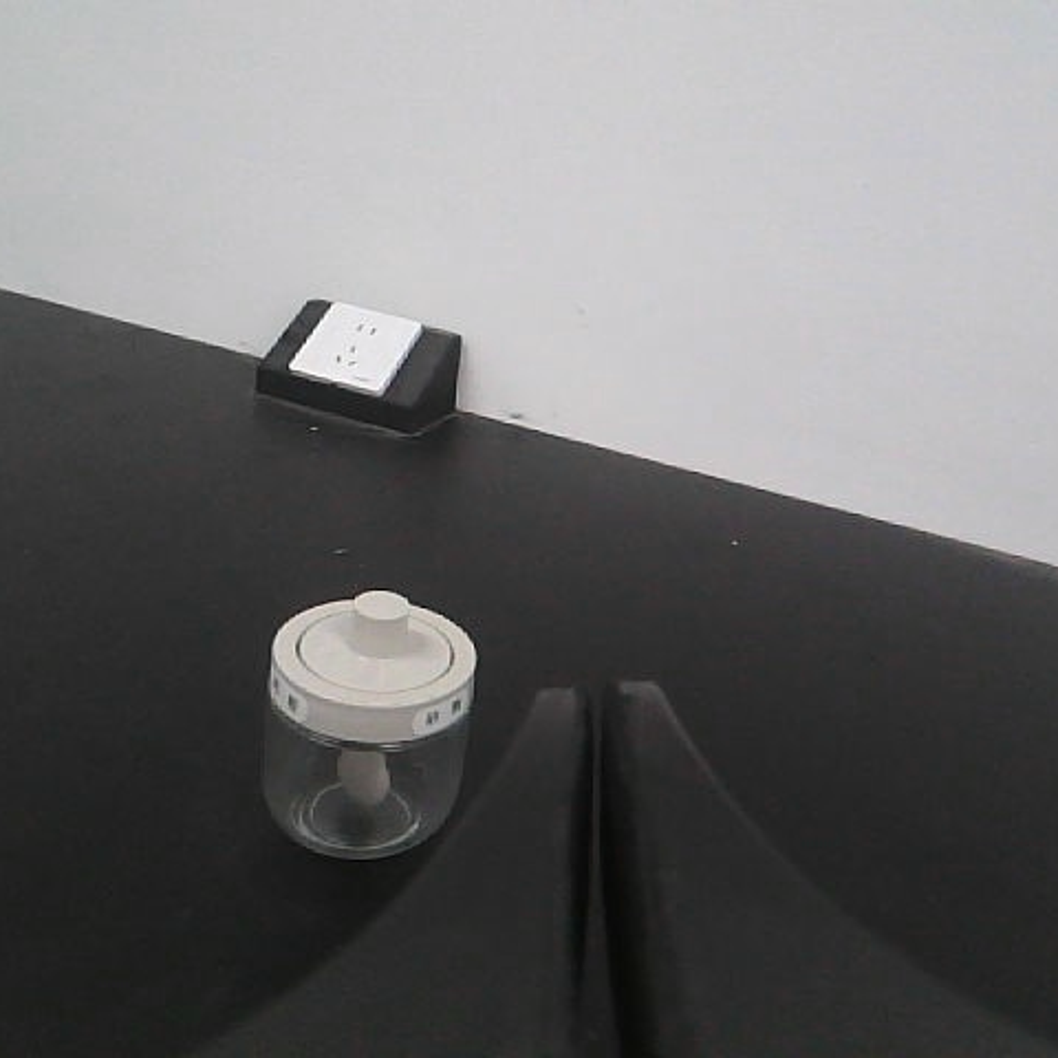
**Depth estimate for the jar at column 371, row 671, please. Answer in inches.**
16.7in

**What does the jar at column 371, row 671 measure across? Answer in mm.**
77mm

